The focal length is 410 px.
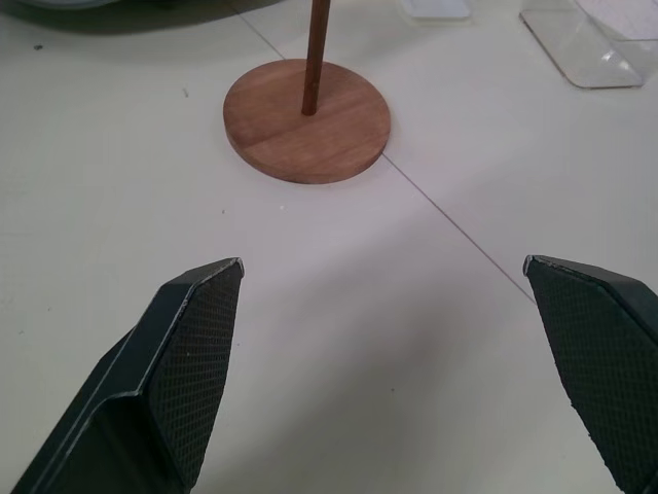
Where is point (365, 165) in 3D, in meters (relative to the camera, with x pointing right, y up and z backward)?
(0.029, 0.056, -0.280)

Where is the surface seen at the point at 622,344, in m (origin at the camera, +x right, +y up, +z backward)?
(0.051, -0.017, -0.069)

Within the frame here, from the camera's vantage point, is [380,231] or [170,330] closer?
[170,330]

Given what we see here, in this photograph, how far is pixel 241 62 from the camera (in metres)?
0.324

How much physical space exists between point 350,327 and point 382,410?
0.044m

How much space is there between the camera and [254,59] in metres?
0.328

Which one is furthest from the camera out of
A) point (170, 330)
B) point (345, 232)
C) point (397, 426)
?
point (345, 232)

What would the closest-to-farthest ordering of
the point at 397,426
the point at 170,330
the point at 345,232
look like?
the point at 170,330, the point at 397,426, the point at 345,232

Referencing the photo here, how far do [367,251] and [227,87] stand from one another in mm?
170

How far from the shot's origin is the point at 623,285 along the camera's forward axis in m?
0.073

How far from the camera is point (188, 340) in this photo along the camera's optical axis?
0.228ft

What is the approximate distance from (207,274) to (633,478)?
0.084m

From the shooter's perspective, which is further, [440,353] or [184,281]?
[440,353]

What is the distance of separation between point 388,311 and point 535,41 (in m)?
0.356

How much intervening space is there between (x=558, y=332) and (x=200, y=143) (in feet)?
0.815

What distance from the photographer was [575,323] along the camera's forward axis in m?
0.082

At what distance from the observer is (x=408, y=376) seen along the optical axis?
0.199m

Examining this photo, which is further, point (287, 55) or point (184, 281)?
point (287, 55)

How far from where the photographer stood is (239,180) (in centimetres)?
26.5

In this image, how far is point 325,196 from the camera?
0.268 metres

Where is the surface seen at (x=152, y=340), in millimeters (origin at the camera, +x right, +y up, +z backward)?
(-27, -15, -64)

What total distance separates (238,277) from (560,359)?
0.075m

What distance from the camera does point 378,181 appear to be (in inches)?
11.06
